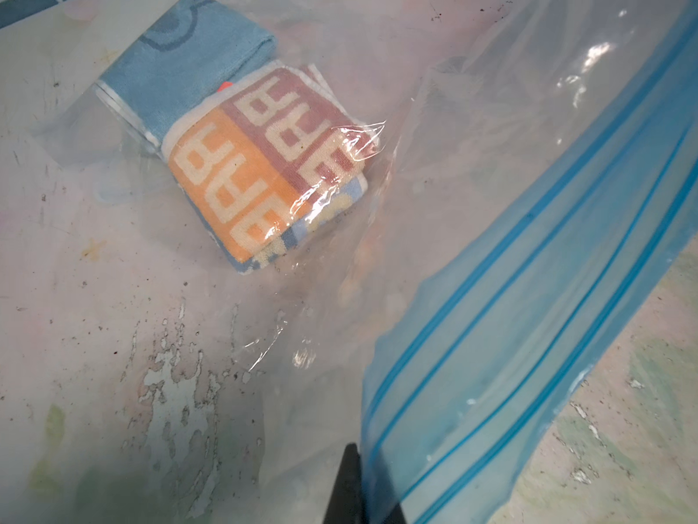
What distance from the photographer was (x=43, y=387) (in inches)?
9.08

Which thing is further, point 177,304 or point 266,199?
point 177,304

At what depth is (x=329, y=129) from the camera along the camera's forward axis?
0.202m

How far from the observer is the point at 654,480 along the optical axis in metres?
0.158

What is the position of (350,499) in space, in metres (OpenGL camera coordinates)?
(0.001, -0.053, -0.067)

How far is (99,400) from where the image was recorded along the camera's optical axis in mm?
221

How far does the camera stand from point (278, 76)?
21.7cm

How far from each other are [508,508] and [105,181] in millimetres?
397

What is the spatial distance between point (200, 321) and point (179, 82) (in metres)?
0.165

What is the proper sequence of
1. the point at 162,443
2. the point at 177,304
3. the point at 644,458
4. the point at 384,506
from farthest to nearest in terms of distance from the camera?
the point at 177,304 → the point at 162,443 → the point at 644,458 → the point at 384,506

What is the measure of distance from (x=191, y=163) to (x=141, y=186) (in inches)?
4.49

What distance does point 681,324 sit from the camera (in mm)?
181

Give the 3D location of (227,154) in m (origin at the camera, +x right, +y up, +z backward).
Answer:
(-0.077, 0.064, -0.196)

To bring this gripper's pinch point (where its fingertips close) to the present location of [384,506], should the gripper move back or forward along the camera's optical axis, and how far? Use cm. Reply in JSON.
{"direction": "back", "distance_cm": 2.8}

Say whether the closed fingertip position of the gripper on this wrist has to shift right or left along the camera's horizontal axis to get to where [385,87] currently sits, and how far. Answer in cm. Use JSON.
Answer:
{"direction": "right", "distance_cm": 2.9}

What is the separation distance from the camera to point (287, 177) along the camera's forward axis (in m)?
0.192

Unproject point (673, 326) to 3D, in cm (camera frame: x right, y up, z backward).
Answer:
(21.6, -4.0, -18.2)

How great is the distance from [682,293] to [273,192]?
0.920 ft

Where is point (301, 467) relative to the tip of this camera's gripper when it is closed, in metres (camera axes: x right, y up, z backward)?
(-0.036, -0.070, -0.095)

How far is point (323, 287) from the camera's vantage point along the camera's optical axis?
0.222 meters

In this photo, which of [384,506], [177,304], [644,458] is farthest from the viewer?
[177,304]

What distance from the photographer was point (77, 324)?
24.3 cm

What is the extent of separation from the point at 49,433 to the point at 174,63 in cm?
27.2

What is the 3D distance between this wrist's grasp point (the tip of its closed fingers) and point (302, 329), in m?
0.130

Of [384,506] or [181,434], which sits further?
[181,434]

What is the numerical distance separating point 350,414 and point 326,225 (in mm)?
130
